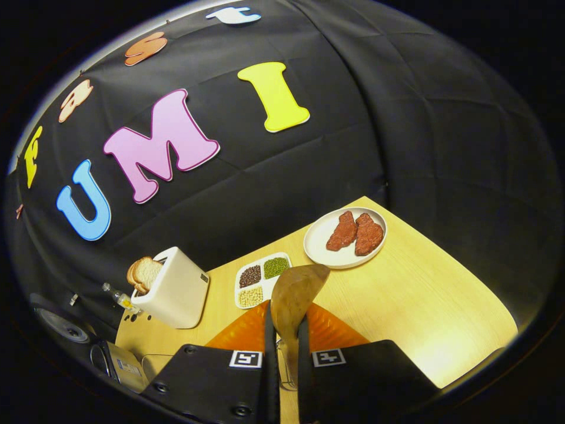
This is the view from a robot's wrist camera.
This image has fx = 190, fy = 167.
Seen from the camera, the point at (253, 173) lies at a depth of 23.9 in.
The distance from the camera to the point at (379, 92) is 20.9 in.
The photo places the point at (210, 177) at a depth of 22.4 in.
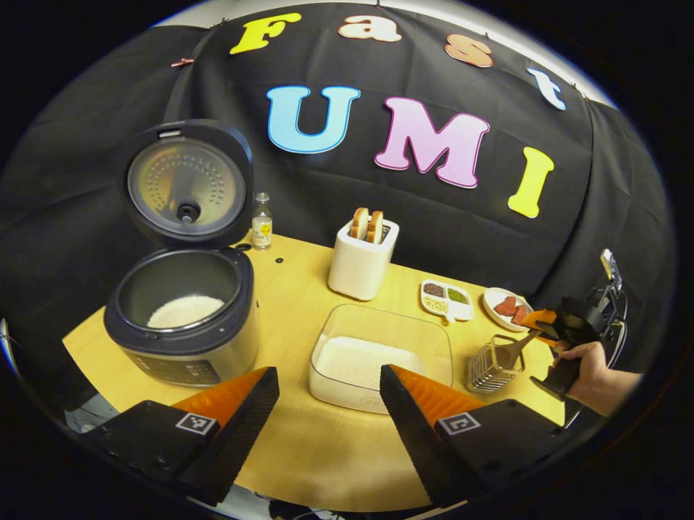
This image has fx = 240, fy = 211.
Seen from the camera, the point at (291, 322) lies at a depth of 17.6 in.
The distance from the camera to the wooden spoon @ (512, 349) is 12.3 in.
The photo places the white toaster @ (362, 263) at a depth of 19.8 in.
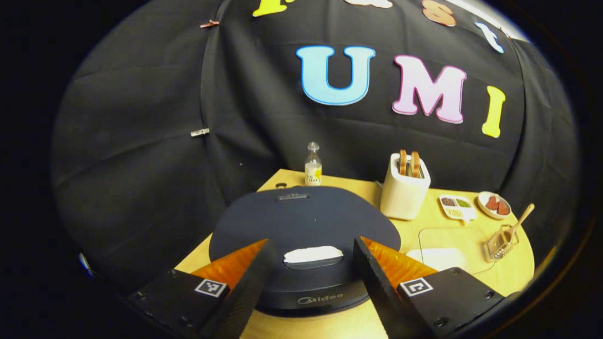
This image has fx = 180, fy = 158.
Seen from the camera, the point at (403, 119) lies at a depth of 24.5 in.
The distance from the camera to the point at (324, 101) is 27.4 in.
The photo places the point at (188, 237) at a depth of 28.3 in.
